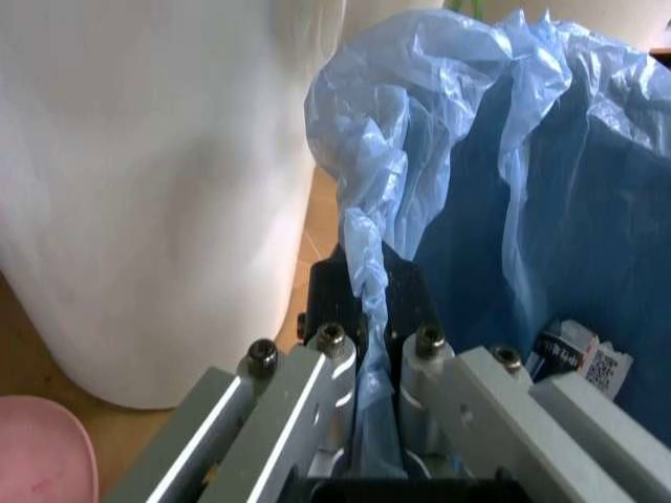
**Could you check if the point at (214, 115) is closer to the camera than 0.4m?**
yep

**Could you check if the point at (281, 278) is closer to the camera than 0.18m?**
nope

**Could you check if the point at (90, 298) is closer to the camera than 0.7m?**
yep

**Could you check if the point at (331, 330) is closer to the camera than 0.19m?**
yep

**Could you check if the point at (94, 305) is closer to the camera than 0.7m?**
yep

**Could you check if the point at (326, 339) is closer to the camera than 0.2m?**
yep

